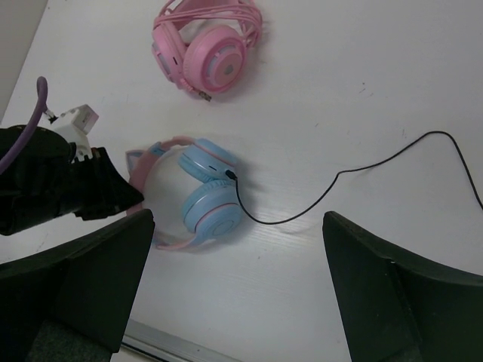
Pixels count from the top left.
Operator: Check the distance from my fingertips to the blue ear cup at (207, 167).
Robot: Distance is 25.5 cm.
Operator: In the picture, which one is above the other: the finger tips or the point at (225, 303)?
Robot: The finger tips appear above the point at (225, 303) in the picture.
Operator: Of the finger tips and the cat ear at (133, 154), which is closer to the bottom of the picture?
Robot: The finger tips are closer to the bottom edge than the cat ear at (133, 154).
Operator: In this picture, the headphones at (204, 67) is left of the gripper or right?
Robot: Looks like left.
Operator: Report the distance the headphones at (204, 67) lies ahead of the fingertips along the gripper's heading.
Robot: It's 31.9 cm.
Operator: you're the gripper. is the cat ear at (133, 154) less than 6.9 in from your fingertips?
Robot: No.
